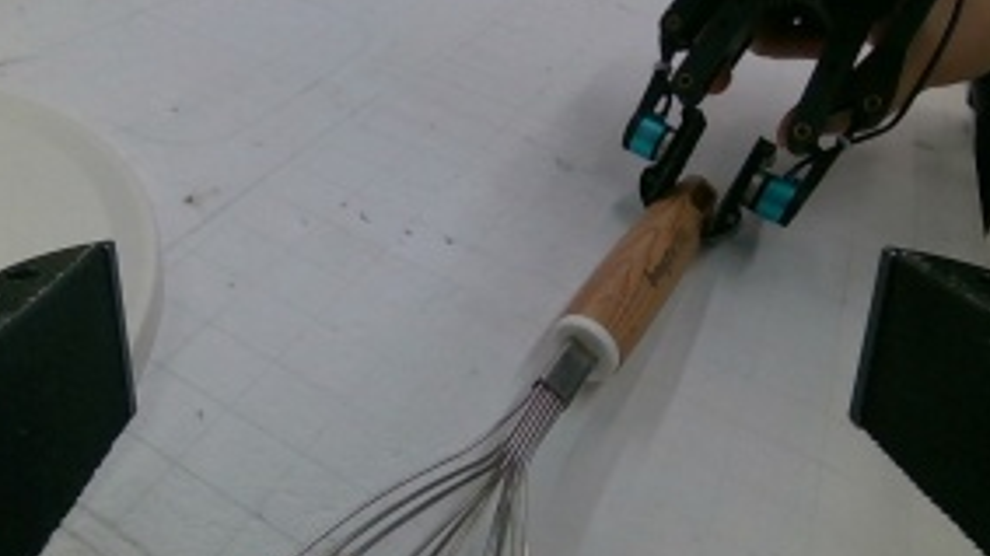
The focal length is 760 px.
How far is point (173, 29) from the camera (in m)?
0.352
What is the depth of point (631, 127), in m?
0.278
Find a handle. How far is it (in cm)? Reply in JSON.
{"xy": [620, 298], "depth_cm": 22.7}
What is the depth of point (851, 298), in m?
0.271
